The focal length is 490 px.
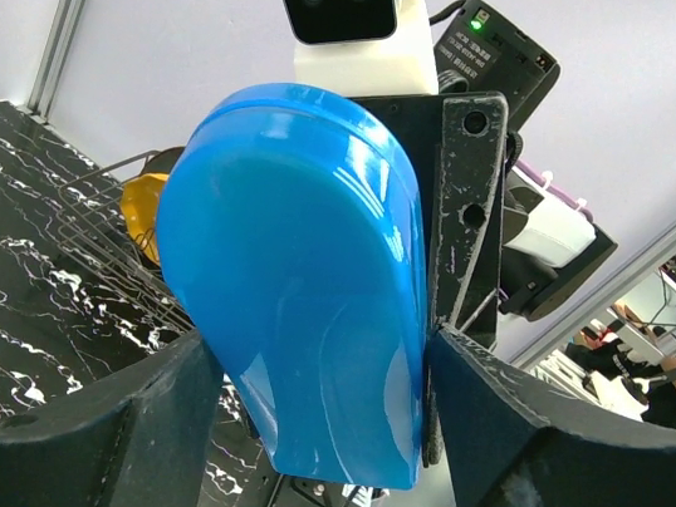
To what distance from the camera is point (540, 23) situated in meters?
0.710

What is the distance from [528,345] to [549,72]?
29.71 inches

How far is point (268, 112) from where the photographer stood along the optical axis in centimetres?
9.4

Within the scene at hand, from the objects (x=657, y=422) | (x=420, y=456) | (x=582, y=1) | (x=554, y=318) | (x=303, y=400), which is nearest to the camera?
(x=303, y=400)

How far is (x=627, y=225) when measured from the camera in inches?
31.46

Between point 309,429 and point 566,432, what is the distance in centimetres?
7.4

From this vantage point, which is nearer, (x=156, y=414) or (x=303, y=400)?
(x=156, y=414)

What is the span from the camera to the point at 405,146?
0.614ft

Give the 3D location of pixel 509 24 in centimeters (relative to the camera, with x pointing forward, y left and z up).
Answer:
(23.4, -8.1, 10.8)

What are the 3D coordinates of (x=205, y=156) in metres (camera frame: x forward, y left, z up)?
(0.091, 0.025, 0.018)

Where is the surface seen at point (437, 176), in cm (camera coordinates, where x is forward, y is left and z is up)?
(17.3, -3.5, 2.7)

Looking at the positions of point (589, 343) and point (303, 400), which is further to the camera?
point (589, 343)

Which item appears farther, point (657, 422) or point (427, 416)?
point (657, 422)

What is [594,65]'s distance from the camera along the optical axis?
0.720 meters

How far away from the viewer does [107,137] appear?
94.8cm

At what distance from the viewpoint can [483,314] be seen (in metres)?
0.176

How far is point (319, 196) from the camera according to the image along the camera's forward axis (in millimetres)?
90

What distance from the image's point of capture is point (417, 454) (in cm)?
13.8

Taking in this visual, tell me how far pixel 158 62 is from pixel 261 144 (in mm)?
893

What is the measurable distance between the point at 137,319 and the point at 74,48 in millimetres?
548

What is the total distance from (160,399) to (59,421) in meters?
0.024

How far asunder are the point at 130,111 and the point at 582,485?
0.998 metres

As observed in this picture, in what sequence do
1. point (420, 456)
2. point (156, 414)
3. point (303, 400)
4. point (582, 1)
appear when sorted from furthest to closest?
point (582, 1), point (420, 456), point (303, 400), point (156, 414)
